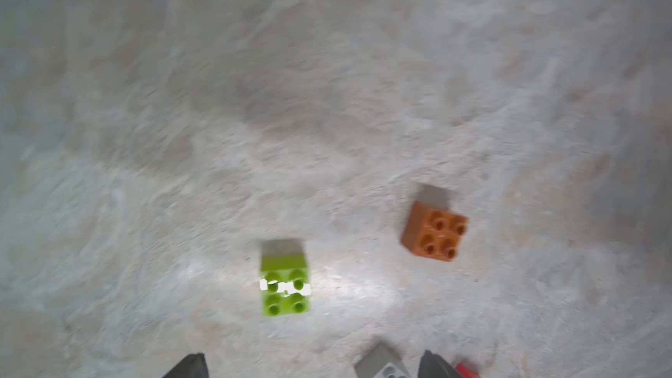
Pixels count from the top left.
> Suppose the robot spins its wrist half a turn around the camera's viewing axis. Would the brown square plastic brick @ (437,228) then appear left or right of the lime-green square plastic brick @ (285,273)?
Left.
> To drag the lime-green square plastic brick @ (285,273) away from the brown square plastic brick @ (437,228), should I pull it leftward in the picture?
Yes.
